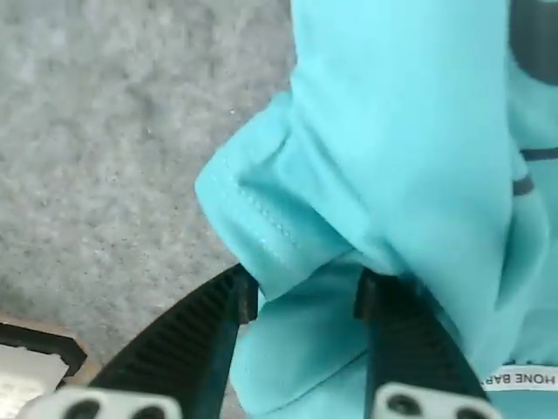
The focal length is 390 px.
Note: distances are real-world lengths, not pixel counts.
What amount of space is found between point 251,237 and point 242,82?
0.046 meters

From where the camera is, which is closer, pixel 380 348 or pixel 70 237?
pixel 380 348

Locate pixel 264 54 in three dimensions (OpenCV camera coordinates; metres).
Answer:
(-0.006, -0.043, 0.108)

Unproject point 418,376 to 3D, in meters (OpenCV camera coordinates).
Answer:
(0.027, 0.035, 0.082)

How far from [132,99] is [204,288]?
0.197 feet

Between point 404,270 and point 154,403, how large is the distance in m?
0.072

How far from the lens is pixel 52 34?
0.110m

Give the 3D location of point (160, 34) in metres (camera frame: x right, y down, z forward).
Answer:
(-0.035, -0.048, 0.108)

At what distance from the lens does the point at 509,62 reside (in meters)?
0.101

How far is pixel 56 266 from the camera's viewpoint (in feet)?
0.509

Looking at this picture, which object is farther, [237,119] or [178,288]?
[178,288]

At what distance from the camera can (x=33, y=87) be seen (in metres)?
0.119

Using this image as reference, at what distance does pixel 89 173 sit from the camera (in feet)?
0.434

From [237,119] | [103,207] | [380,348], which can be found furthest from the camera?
[103,207]

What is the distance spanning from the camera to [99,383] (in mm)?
78

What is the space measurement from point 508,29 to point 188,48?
83 millimetres

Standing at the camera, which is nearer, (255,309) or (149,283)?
(255,309)

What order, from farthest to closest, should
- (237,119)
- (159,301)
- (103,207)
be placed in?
(159,301) → (103,207) → (237,119)

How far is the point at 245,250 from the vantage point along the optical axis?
123mm

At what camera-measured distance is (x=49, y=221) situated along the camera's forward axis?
144mm

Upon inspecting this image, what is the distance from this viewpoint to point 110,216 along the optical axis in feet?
0.460

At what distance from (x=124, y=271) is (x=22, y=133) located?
59 millimetres

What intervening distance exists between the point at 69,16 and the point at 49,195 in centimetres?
6.2
